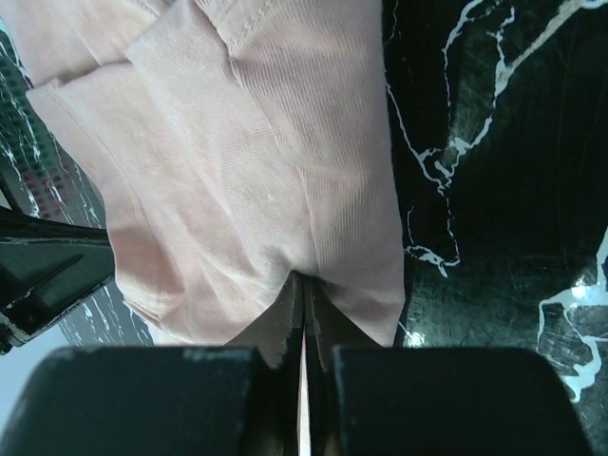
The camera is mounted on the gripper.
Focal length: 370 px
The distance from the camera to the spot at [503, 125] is 9 cm.
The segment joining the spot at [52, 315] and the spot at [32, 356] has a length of 63 cm.
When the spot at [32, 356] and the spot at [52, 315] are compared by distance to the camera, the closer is the spot at [52, 315].
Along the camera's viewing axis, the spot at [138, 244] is 23 cm out.
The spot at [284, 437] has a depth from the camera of 6 cm.
